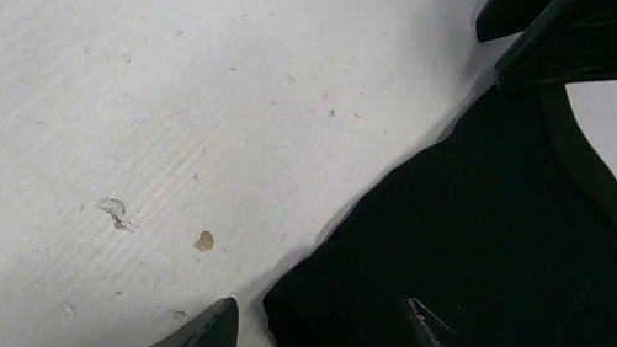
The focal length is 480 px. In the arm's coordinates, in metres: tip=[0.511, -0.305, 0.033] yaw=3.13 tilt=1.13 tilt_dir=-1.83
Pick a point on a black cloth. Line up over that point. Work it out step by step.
Black cloth: pixel (478, 229)
Spot straight below the gripper: (301, 308)
Gap right in the picture ≈ 0.085 m
Gap up in the picture ≈ 0.037 m
Picture right, in the arm's axes = (cos(yaw), sin(yaw)) = (cos(3.13), sin(3.13)) = (-1.000, 0.012)
Picture up, in the arm's axes = (-sin(yaw), cos(yaw)) = (-0.012, -1.000)
Move = gap right × picture right + gap up × picture up = 0.085 × (-1.000, 0.012) + 0.037 × (-0.012, -1.000) = (-0.085, -0.036) m
Target = tip + move = (0.511, -0.305) + (-0.085, -0.036) = (0.426, -0.341) m
Distance to move = √((-0.085)² + (-0.036)²) = 0.092 m
Lined up before the move (within 0.02 m)? 0.092 ≥ 0.02, so no
